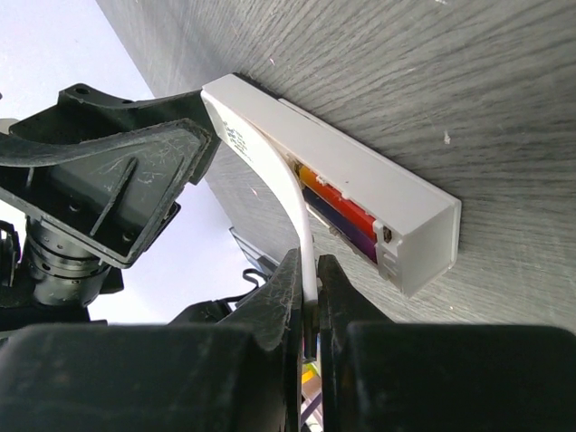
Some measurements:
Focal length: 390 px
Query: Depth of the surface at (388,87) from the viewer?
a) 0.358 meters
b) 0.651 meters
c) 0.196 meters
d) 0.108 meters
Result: d) 0.108 meters
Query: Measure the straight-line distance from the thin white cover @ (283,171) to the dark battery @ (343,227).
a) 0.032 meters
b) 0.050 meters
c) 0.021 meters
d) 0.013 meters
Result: a) 0.032 meters
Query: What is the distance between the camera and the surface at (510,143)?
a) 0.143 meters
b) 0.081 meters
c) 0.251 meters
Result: b) 0.081 meters
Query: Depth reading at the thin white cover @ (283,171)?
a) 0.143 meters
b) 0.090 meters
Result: a) 0.143 meters
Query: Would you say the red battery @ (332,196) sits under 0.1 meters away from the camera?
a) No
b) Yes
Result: a) No
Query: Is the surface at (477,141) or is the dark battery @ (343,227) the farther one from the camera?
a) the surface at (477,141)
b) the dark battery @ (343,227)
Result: b) the dark battery @ (343,227)
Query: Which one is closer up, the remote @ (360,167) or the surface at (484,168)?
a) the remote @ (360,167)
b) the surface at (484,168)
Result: b) the surface at (484,168)
